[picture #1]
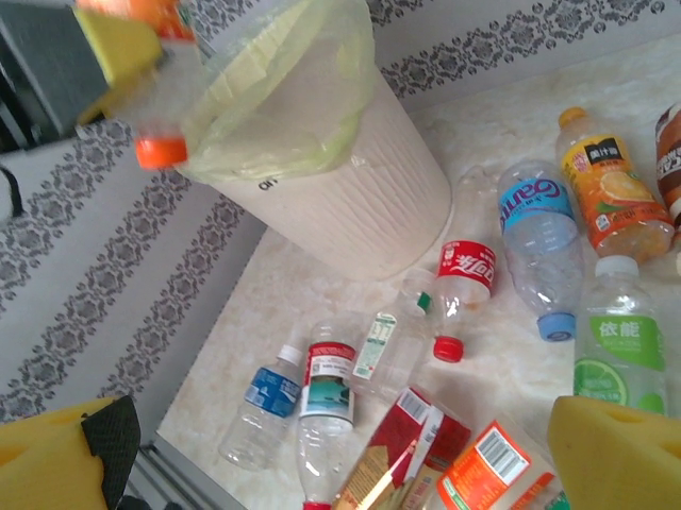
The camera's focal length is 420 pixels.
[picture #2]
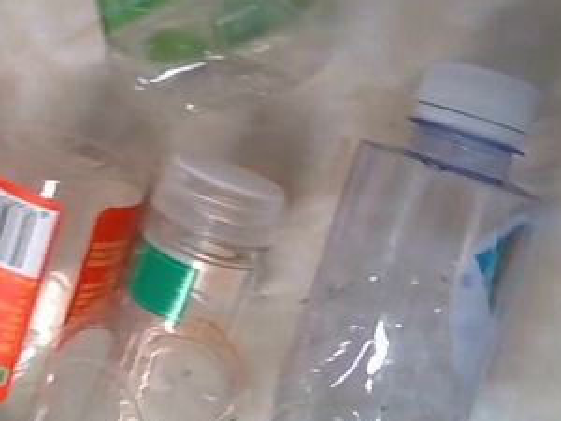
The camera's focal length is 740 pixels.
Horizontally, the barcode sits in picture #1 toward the right.
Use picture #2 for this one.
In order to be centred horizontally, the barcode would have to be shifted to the right.
